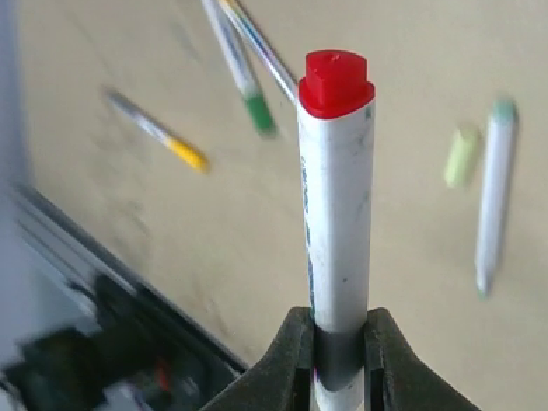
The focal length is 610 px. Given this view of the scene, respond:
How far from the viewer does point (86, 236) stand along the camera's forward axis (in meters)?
0.718

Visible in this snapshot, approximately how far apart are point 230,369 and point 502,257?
0.314 m

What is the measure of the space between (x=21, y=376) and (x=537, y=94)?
0.478m

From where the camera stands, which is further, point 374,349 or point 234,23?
point 234,23

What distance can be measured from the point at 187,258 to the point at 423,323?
261 millimetres

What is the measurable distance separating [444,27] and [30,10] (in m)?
0.490

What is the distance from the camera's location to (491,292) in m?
0.341

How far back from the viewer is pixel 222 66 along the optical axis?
0.467 metres

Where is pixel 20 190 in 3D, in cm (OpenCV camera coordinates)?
(-31.4, -1.7, 80.3)

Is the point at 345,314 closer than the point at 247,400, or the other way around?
the point at 247,400

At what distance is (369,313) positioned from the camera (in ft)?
0.433

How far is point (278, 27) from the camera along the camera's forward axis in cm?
41.4

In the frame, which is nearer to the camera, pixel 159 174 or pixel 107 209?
pixel 159 174

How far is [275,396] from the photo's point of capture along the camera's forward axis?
8.9cm

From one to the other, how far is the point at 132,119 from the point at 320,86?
497mm

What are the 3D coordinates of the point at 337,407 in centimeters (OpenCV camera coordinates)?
(1.5, 4.9, 14.3)

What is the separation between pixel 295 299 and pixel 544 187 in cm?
22.7

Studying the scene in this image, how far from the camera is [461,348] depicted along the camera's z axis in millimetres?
367

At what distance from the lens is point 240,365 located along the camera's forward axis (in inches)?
22.07

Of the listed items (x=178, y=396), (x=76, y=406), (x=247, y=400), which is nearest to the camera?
(x=247, y=400)

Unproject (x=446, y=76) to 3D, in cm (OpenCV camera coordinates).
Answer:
(9.5, -7.1, 33.0)

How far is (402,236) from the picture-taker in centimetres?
38.0

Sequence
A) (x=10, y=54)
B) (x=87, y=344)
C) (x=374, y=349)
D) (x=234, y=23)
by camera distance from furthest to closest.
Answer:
(x=10, y=54) > (x=87, y=344) > (x=234, y=23) > (x=374, y=349)
